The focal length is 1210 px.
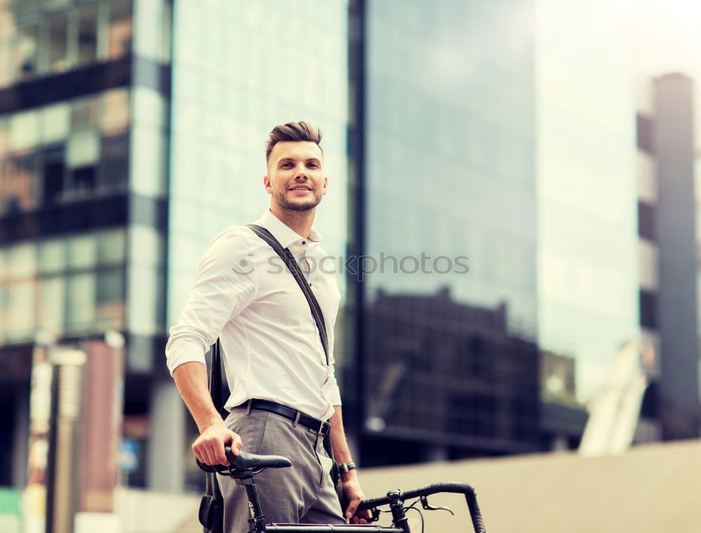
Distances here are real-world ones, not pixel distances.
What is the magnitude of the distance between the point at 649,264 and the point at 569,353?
36.0 ft

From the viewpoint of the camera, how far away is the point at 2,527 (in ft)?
64.4

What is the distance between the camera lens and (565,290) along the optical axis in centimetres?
5256

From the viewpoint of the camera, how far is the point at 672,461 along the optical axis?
287 inches

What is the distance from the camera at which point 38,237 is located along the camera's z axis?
36.1m

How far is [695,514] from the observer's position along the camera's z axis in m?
6.80

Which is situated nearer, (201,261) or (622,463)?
(201,261)

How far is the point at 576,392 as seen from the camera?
5194cm

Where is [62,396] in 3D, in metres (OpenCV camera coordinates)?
(-4.93, 2.23, 20.66)

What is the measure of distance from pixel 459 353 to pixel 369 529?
138ft

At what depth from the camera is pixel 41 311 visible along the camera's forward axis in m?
35.3

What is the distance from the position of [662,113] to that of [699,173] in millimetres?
3667

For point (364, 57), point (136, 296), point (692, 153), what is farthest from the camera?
point (692, 153)

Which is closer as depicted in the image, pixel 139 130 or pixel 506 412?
pixel 139 130

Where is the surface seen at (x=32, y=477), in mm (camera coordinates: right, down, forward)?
(-7002, 4655, 26547)

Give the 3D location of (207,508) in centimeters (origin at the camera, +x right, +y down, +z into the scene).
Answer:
(-43, 72, 357)

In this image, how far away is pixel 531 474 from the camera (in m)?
8.02

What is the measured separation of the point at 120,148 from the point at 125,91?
1.67 metres

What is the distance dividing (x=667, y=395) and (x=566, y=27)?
62.9ft

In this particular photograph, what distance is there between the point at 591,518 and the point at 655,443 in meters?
51.4

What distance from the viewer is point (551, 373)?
50219 mm

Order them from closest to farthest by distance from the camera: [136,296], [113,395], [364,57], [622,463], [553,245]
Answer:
[622,463], [113,395], [136,296], [364,57], [553,245]

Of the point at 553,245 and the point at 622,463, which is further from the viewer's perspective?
the point at 553,245
